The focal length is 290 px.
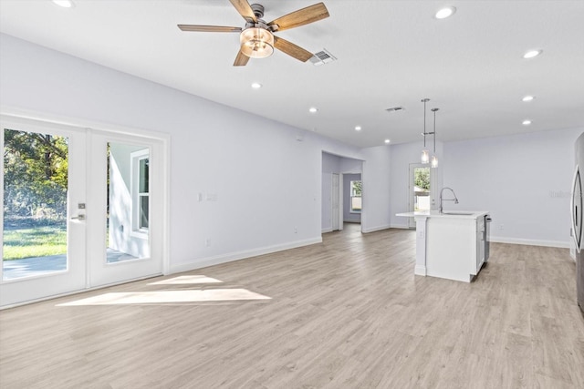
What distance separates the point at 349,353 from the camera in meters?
2.24

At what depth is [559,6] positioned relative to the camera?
2.42 meters

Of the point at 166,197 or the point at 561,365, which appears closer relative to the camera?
the point at 561,365

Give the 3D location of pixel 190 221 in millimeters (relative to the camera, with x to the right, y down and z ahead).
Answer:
(-1658, 446, 4680)

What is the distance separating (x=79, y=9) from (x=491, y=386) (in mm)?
4362

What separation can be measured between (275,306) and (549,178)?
25.1ft

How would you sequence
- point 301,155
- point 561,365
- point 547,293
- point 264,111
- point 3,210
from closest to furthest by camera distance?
point 561,365 < point 3,210 < point 547,293 < point 264,111 < point 301,155

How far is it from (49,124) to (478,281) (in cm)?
595

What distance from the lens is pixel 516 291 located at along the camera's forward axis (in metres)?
3.69

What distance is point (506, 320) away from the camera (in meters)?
2.85

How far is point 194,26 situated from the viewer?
230cm

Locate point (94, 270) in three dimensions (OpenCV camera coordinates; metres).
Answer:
(-2.55, 0.98, 3.71)

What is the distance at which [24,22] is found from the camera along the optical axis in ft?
9.11

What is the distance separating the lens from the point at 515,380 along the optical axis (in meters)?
1.92

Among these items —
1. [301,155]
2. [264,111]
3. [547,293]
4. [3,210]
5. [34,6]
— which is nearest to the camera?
[34,6]

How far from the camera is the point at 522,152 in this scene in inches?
287

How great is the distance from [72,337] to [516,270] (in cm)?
609

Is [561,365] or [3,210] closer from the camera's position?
[561,365]

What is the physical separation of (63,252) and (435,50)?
4.94 metres

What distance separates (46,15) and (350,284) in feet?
14.6

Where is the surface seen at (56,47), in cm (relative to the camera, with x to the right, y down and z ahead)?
(-268, -167, 326)

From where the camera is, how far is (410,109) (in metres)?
5.31

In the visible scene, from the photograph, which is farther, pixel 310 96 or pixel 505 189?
pixel 505 189
